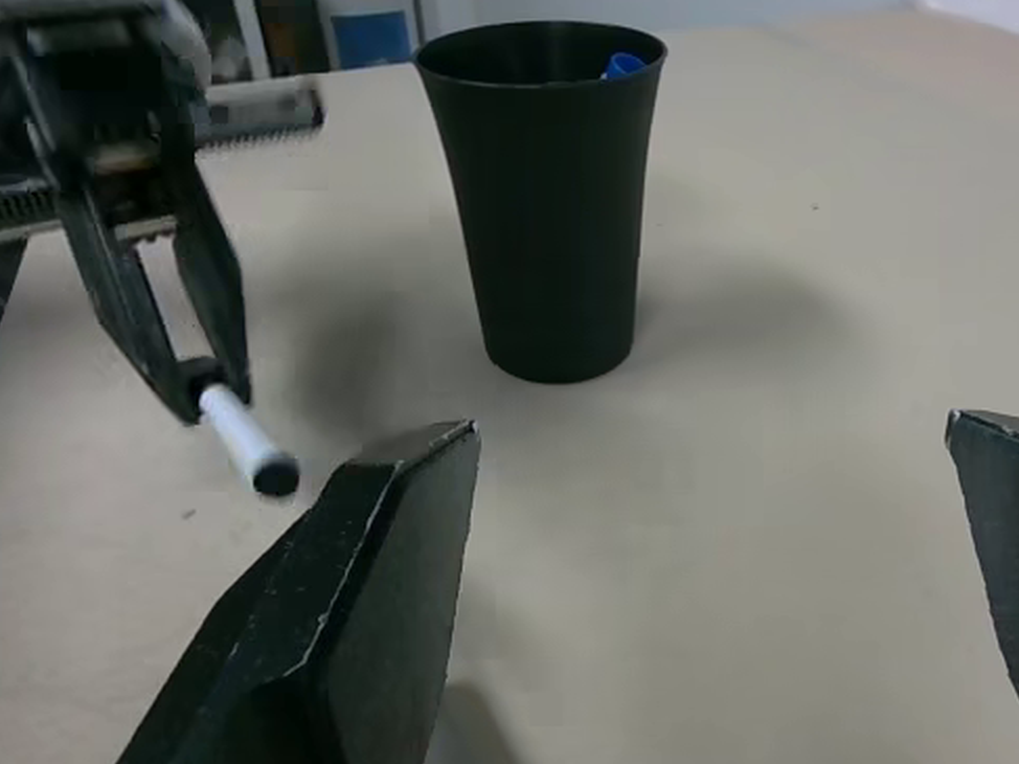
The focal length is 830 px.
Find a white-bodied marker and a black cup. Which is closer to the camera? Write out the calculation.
White-bodied marker: at (245, 453), depth ≈ 20.1 cm
Black cup: at (526, 153), depth ≈ 23.7 cm
Comparison: 20.1 < 23.7
Answer: white-bodied marker
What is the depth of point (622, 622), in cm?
20.6
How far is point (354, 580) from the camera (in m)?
0.065
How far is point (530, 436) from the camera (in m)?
0.269
